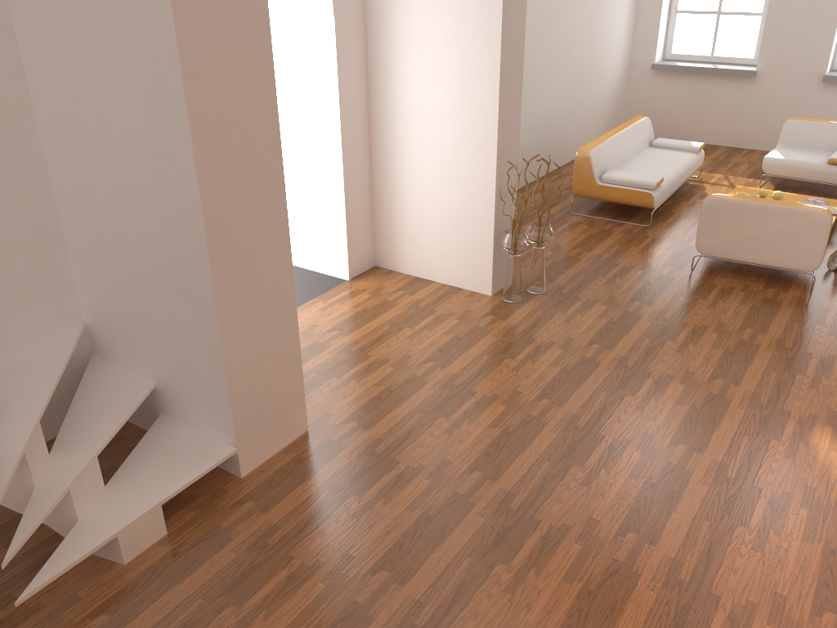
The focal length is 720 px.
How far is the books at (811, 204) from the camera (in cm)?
701.5
